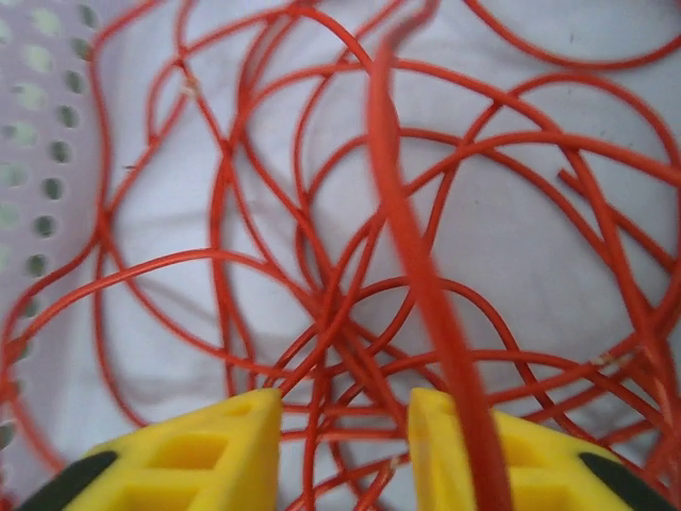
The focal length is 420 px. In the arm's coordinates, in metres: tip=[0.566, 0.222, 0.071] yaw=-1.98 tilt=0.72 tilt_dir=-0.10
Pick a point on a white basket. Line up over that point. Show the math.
White basket: at (46, 215)
Going straight down, the gripper lands at: (373, 393)
Offset right in the picture ≈ -0.119 m
Offset up in the picture ≈ 0.060 m
Picture right, in the arm's axes = (cos(yaw), sin(yaw)) = (cos(-1.98), sin(-1.98)) = (-0.398, -0.917)
Picture up, in the arm's axes = (-sin(yaw), cos(yaw)) = (0.917, -0.398)
Move = offset right · picture right + offset up · picture up = -0.119 · (-0.398, -0.917) + 0.060 · (0.917, -0.398) = (0.102, 0.085) m
Goal = tip + move = (0.566, 0.222) + (0.102, 0.085) = (0.668, 0.307) m
Distance to move = √(0.102² + 0.085²) = 0.133 m
Already lined up (within 0.02 m)? 0.133 ≥ 0.02, so no
